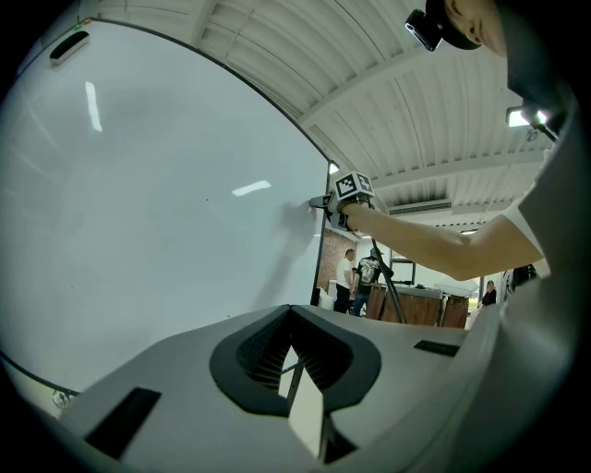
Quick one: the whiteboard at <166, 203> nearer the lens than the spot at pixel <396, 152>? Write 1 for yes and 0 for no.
1
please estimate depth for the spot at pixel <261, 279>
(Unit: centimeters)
34.8 centimeters from the camera.
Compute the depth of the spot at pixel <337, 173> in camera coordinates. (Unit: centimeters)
The camera is 244.8 centimeters from the spot at pixel <337, 173>.
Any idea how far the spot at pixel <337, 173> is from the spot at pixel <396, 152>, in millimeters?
1084 millimeters
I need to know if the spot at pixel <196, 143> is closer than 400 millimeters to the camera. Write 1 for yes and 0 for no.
1
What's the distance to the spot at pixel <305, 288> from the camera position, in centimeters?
About 47.0 centimeters.
